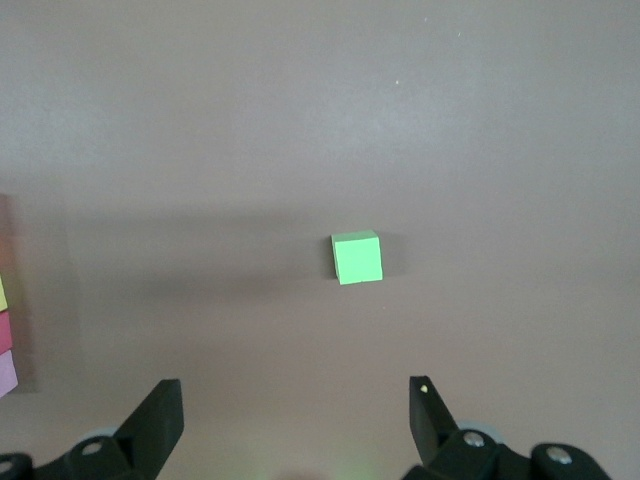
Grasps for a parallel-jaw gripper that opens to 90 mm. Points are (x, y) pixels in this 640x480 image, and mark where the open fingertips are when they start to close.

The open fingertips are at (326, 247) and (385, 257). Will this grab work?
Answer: Yes

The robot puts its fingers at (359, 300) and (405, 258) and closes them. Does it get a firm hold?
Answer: No

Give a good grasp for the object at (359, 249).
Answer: [[327, 259], [384, 252]]

